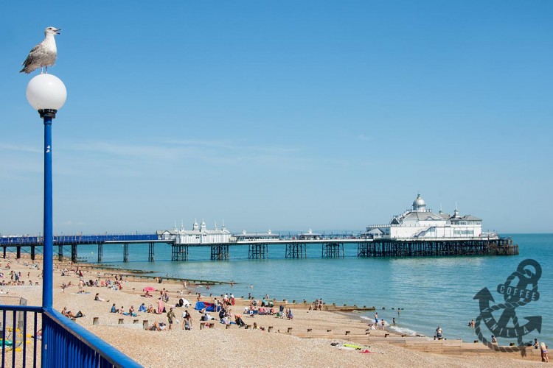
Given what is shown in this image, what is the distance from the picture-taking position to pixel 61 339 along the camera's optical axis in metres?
4.37

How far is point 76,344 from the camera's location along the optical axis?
390 cm

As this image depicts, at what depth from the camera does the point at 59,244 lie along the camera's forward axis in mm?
72438

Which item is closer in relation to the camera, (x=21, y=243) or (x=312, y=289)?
(x=312, y=289)

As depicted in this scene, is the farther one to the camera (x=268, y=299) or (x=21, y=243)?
(x=21, y=243)

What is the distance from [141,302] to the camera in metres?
32.4

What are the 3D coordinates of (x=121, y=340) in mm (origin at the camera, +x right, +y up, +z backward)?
(-4379, -4420, -15992)

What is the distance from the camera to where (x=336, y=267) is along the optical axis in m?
71.5

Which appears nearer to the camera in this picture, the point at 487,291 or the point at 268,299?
the point at 268,299

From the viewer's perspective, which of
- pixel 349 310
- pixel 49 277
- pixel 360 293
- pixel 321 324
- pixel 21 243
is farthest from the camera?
pixel 21 243

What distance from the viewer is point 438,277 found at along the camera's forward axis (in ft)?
190

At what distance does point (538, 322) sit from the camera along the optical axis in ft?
103

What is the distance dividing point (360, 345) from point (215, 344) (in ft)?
19.2

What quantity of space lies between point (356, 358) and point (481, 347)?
6.61 metres

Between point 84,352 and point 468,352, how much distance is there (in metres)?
20.5

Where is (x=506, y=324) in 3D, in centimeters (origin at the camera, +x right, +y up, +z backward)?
(1256, -768, -3100)

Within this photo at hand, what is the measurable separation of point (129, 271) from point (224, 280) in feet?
48.7

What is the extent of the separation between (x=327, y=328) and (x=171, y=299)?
1359 centimetres

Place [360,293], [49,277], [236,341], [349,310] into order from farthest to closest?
[360,293] → [349,310] → [236,341] → [49,277]

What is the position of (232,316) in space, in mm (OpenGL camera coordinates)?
(-2196, -6625, -28375)

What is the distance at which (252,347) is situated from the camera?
1789 centimetres

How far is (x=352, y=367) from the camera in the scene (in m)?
16.9

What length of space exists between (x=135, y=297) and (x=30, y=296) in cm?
858
